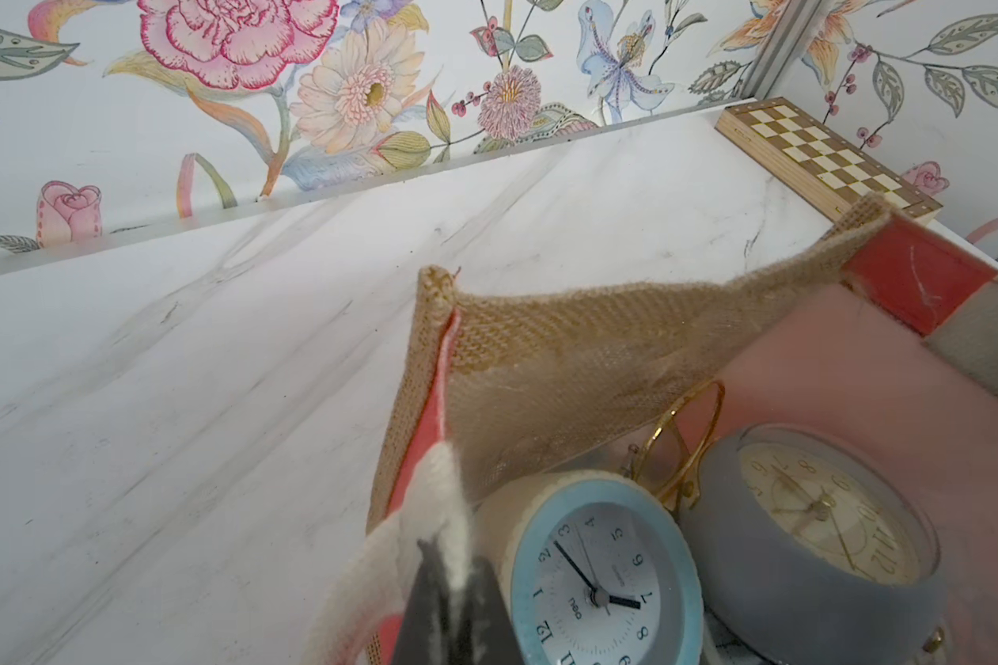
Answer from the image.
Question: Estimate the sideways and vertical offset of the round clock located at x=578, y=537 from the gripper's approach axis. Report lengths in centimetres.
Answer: 4.3 cm to the right, 7.2 cm down.

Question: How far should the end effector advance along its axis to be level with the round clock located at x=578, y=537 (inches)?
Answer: 2.8 in.

